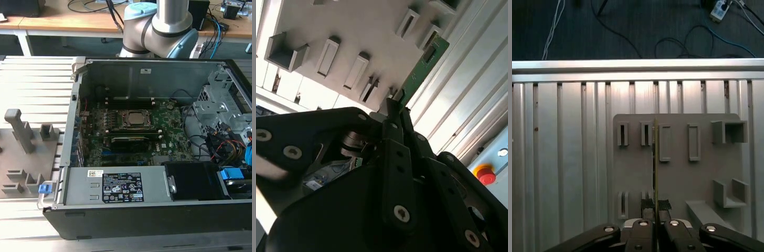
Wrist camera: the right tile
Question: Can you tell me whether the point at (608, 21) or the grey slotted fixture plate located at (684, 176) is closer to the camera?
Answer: The grey slotted fixture plate located at (684, 176)

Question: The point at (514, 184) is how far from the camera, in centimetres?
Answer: 33.7 cm

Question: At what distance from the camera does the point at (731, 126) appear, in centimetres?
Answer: 33.2 cm

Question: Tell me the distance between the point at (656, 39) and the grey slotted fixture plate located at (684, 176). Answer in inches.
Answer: 41.5 in

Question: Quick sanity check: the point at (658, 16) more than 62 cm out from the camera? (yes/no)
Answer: Yes

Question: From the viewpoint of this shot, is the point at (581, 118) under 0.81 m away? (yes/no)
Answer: Yes

